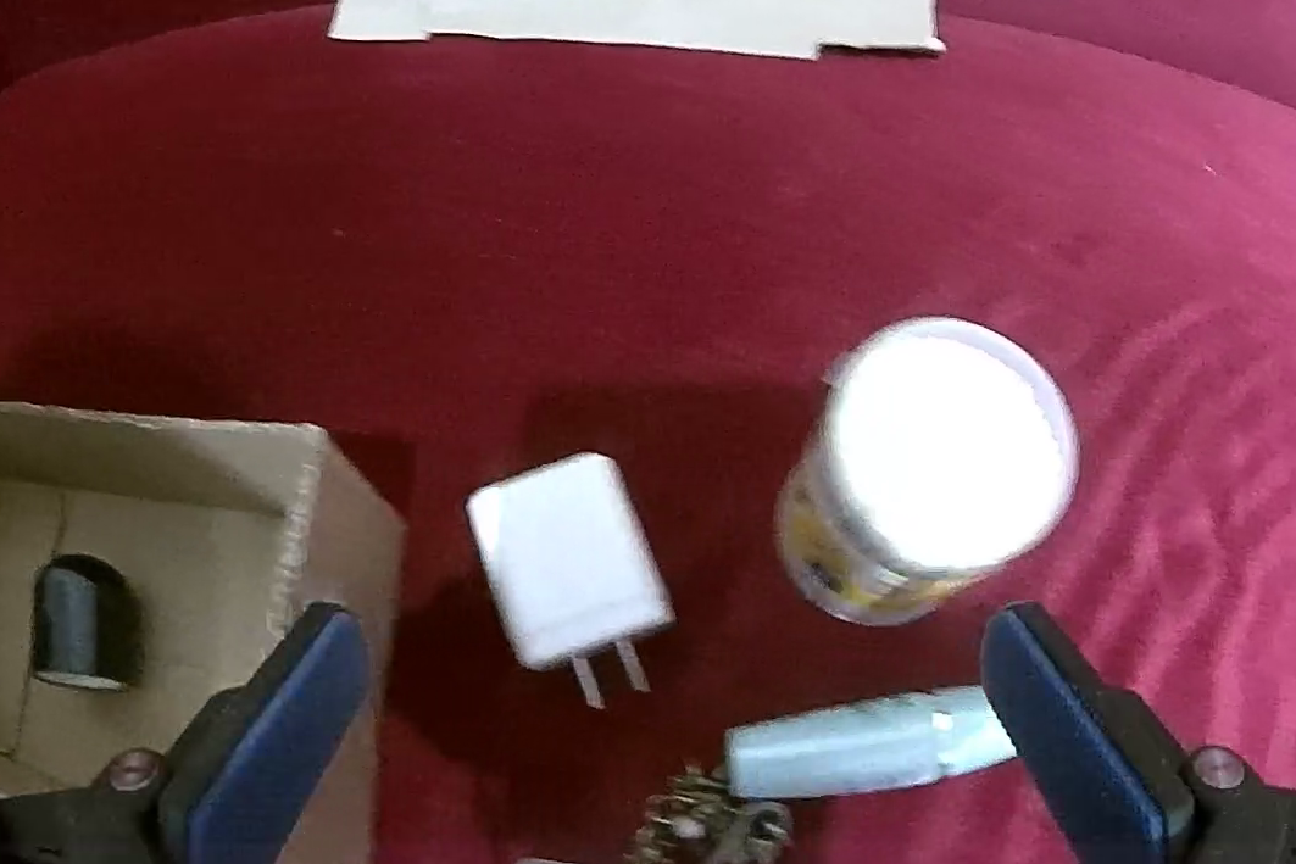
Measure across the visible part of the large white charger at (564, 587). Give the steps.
Physical span ≈ 4.4 cm
Opposite edges: (497, 612), (653, 556)
Apparent span = √((653 − 497)² + (612 − 556)²) = 166 px
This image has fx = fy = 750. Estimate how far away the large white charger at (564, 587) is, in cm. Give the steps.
Depth = focal length × physical span ÷ apparent span = 750 × 4.4 ÷ 166 = 19.9 cm
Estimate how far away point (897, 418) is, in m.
0.15
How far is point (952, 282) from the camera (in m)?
0.26
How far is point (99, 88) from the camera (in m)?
0.33
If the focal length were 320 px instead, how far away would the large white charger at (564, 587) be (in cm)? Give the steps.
Depth = focal length × physical span ÷ apparent span = 320 × 4.4 ÷ 166 = 8.5 cm
